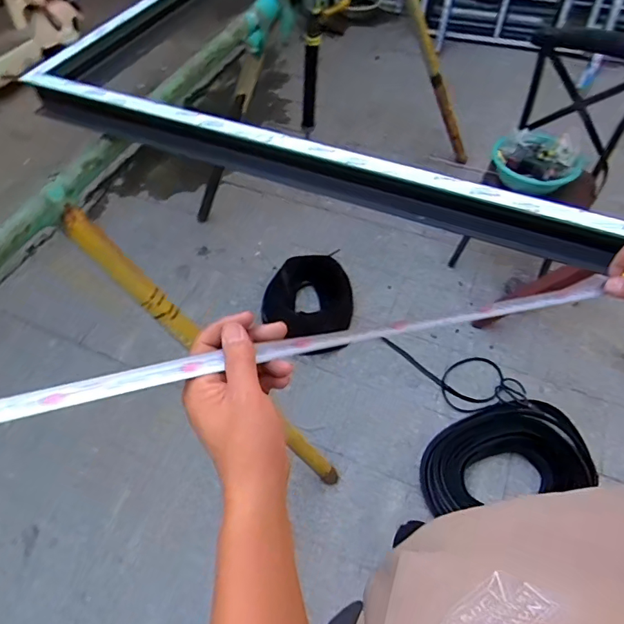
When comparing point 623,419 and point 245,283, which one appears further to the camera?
point 245,283

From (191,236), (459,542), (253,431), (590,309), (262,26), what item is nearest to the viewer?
(253,431)

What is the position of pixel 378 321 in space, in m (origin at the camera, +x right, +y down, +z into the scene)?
(0.289, 0.041, 1.969)

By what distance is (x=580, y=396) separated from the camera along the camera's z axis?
5.837ft

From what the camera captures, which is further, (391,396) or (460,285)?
(460,285)

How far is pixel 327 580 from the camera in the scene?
1415 millimetres

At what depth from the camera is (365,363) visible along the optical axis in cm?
186.0

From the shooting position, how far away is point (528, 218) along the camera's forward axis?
679mm

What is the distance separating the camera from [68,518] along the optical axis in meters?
1.522

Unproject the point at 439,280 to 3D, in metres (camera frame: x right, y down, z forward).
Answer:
(0.608, -0.152, 2.155)

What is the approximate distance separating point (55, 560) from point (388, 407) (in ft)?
4.038

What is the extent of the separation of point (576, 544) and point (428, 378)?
5.068 feet

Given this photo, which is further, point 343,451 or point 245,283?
point 245,283

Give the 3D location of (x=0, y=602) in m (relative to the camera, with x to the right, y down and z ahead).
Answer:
(-0.958, 0.895, 1.399)

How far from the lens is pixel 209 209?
238.6 centimetres

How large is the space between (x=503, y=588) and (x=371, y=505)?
135.3 cm

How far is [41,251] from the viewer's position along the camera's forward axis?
2233mm

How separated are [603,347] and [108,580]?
205.0cm

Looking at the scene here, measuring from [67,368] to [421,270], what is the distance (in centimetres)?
166.5

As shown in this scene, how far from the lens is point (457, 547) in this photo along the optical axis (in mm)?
381

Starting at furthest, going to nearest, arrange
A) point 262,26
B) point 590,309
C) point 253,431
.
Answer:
point 590,309 → point 262,26 → point 253,431

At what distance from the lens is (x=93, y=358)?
6.342ft

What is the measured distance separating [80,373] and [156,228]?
852 mm
